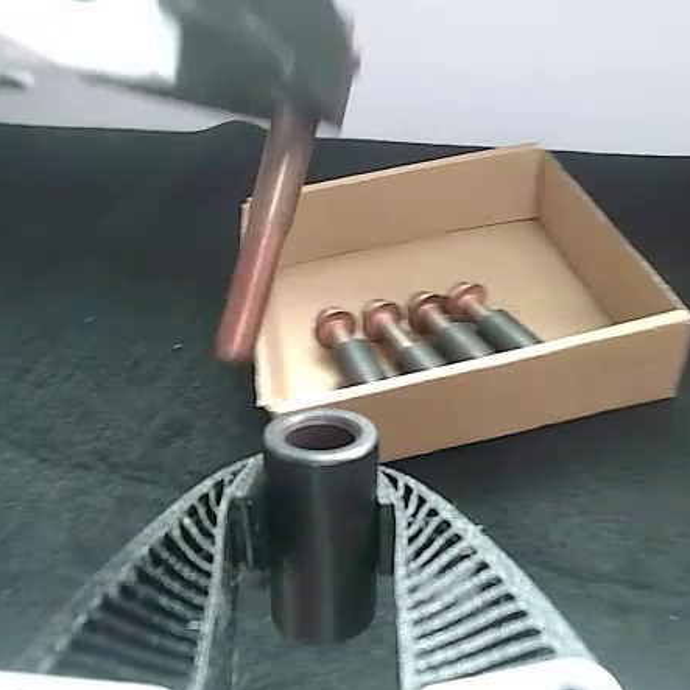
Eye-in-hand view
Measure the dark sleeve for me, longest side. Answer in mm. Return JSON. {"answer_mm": 42}
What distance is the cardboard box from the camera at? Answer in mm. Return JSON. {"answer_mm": 260}
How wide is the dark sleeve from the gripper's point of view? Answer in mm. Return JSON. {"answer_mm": 20}
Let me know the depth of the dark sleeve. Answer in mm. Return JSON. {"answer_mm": 121}
